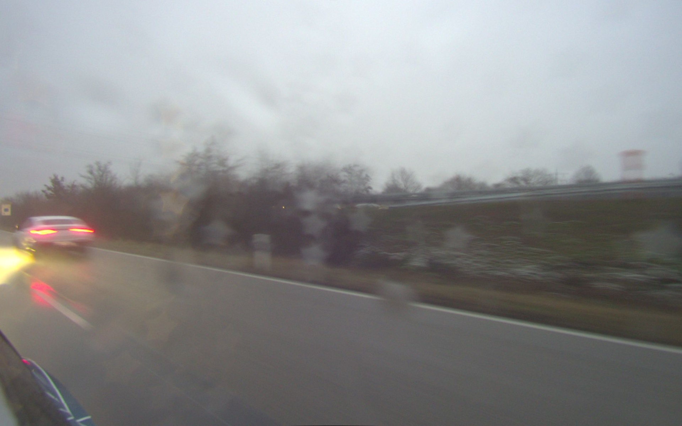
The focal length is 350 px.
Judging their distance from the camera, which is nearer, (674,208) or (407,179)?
(674,208)

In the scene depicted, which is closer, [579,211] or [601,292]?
[601,292]

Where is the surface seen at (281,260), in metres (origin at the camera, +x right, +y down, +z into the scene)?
(-2.09, 1.79, 13.57)

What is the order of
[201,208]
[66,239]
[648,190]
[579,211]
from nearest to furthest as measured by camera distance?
[66,239] → [579,211] → [648,190] → [201,208]

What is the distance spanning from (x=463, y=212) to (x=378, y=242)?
4.63m

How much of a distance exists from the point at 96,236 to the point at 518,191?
63.2 feet

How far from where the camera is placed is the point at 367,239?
20152 mm

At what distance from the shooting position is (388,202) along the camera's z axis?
954 inches

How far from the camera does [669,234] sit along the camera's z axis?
463 inches

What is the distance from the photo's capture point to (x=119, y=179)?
127 feet

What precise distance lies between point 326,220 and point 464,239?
6.41m

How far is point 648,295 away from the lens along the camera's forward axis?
8.76 m

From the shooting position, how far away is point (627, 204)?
534 inches

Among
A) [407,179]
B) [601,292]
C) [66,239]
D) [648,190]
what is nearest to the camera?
[601,292]

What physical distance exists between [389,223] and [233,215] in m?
8.98

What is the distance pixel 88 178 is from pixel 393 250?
41951 millimetres

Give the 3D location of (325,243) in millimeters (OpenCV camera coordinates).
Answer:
(-585, 1773, 20514)

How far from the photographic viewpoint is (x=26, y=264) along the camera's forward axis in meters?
11.9

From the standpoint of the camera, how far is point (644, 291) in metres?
10.4

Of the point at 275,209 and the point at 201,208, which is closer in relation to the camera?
the point at 275,209

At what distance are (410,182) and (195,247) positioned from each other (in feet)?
185

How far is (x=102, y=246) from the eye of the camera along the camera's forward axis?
1204cm

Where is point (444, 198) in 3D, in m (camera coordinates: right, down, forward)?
(6.67, -0.78, 21.73)
